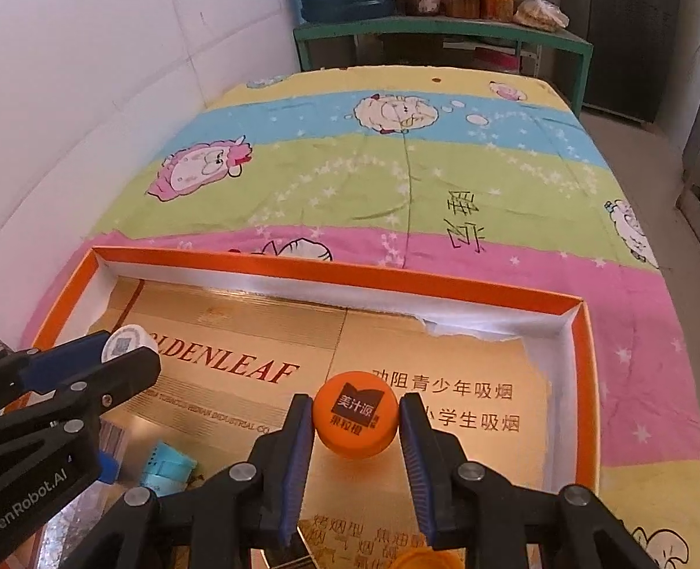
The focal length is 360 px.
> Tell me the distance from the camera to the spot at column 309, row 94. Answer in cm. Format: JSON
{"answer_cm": 40.3}
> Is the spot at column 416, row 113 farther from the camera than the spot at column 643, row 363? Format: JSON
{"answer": true}
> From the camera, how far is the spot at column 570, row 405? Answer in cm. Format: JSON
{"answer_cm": 12.2}
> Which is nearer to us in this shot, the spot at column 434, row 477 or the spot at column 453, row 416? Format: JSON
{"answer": "spot at column 434, row 477"}
